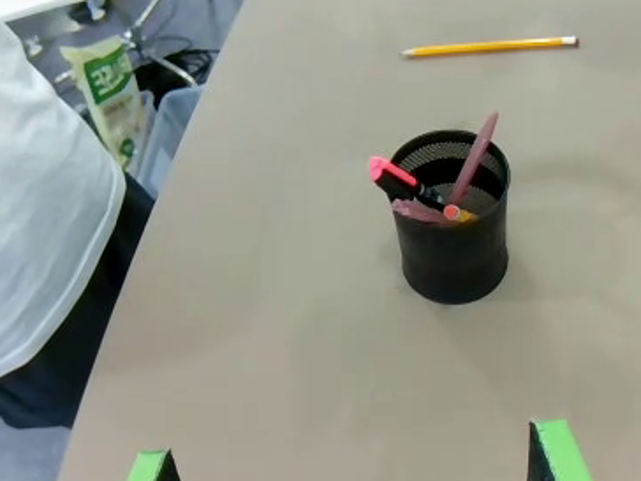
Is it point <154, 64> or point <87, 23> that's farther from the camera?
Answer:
Point <87, 23>.
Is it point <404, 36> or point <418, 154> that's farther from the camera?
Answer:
Point <404, 36>.
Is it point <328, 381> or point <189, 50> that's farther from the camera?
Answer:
Point <189, 50>.
